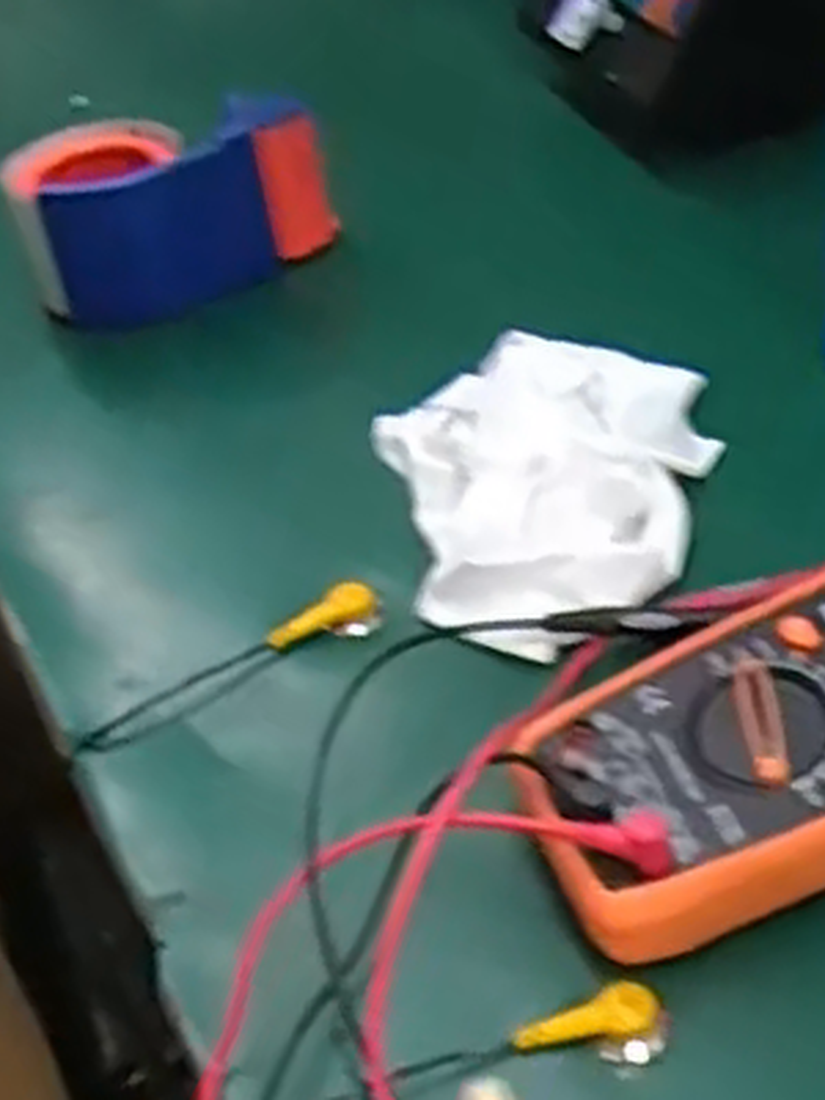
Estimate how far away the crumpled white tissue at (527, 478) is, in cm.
60.3
